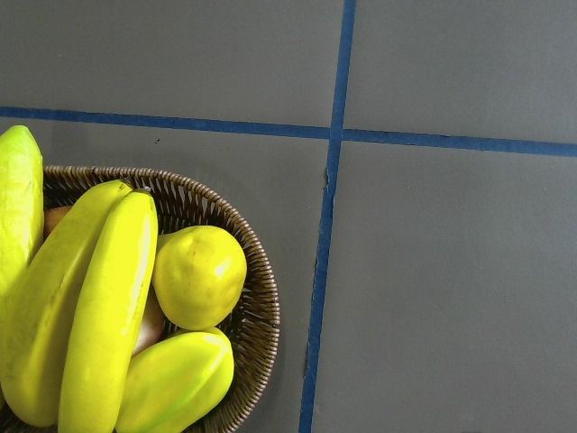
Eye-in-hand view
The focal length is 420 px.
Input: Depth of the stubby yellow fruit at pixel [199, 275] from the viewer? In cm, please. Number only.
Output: 28.1
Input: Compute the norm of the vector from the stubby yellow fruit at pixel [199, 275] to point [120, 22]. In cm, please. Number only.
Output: 26.3
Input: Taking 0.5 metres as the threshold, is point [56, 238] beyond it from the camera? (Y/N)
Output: N
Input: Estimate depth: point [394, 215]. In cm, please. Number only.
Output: 34.3
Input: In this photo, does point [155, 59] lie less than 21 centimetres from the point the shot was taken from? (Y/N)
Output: N
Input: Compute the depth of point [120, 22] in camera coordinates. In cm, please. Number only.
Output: 38.7
